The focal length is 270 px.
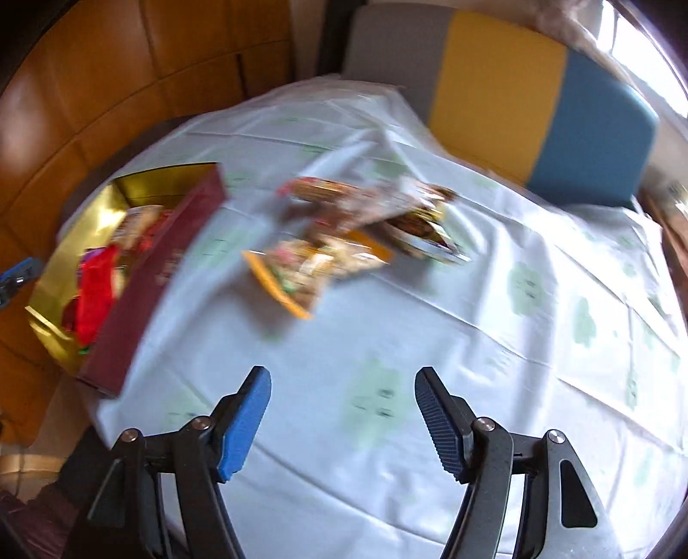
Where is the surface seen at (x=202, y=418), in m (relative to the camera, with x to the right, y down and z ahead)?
(-0.046, 0.039, 0.072)

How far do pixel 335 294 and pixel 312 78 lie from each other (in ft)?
3.03

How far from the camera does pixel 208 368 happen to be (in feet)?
0.60

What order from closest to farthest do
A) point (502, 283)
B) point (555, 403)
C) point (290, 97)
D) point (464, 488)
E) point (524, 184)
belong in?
point (464, 488)
point (555, 403)
point (502, 283)
point (290, 97)
point (524, 184)

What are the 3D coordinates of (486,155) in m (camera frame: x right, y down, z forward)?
(0.460, -0.461, 0.660)

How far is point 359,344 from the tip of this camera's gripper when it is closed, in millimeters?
68

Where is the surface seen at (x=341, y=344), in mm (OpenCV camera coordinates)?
(-1, 33, 196)

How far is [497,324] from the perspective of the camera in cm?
20.3

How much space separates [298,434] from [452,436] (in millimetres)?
122

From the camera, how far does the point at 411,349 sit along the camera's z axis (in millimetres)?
194

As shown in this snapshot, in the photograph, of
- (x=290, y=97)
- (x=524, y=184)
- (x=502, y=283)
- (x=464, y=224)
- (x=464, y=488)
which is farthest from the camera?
(x=524, y=184)

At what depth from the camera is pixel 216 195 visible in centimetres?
26.1

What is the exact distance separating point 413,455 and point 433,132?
902 millimetres

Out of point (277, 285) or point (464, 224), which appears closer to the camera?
point (277, 285)

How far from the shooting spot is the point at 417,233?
21.1 centimetres

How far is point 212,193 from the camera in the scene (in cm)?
25.1

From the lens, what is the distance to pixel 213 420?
73 mm

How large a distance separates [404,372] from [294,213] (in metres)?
0.19

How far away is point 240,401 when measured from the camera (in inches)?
3.33

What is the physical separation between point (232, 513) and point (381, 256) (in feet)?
0.77

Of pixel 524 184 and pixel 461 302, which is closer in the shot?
pixel 461 302

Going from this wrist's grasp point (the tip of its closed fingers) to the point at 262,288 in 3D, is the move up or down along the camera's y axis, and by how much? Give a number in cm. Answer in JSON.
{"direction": "up", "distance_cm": 4.6}

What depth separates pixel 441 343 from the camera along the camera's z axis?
19.6cm

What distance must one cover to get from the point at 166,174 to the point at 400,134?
1.353ft

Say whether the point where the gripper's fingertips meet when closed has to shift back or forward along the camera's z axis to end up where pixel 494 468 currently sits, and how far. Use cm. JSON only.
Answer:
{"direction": "back", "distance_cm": 7.8}

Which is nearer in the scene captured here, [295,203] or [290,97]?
[295,203]

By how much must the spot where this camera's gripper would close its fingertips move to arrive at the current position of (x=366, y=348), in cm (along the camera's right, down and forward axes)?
(1.7, -0.1, 6.5)
